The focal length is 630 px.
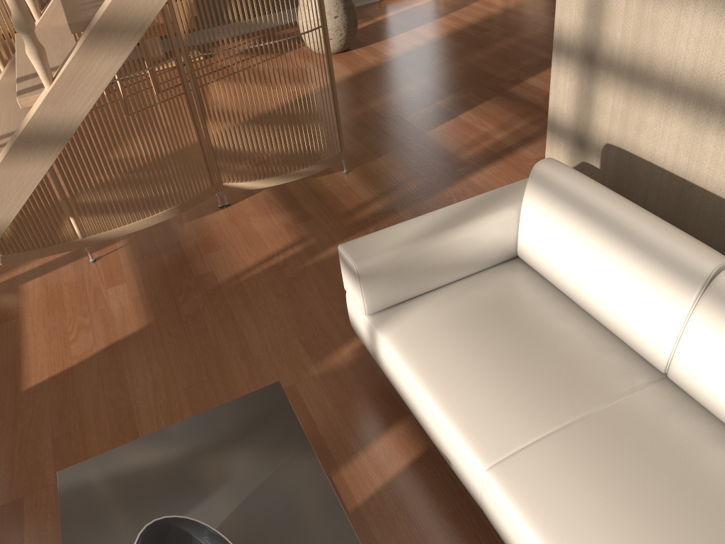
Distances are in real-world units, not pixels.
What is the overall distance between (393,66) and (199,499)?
415cm

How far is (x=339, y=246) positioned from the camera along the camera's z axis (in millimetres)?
2136

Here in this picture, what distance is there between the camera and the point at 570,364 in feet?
5.98

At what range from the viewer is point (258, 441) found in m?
1.85

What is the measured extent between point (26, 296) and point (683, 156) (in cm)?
295

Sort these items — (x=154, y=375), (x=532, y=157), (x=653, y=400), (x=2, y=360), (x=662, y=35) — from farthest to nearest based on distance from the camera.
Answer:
(x=532, y=157) → (x=2, y=360) → (x=154, y=375) → (x=662, y=35) → (x=653, y=400)

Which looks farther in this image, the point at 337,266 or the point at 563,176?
the point at 337,266

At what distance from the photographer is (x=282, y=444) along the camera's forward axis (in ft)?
6.03

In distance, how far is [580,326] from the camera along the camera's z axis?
195 centimetres

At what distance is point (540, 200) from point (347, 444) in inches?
41.6

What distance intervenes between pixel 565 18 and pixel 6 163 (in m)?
1.98

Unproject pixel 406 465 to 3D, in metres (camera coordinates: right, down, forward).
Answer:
(0.14, 0.64, 2.08)

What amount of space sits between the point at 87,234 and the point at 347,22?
123 inches

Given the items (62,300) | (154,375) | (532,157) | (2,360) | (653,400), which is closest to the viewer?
(653,400)

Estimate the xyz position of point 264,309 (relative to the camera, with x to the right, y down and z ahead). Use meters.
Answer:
(-0.44, 0.17, 2.82)

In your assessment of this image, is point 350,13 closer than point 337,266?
No

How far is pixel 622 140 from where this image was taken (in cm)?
230

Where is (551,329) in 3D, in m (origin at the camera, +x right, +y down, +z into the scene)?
(0.59, 0.18, 1.95)

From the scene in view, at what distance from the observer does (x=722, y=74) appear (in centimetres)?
184

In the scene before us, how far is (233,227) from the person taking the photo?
341 centimetres

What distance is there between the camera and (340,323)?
2.69 metres

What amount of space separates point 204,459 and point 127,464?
0.23m

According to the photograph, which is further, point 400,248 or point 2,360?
point 2,360
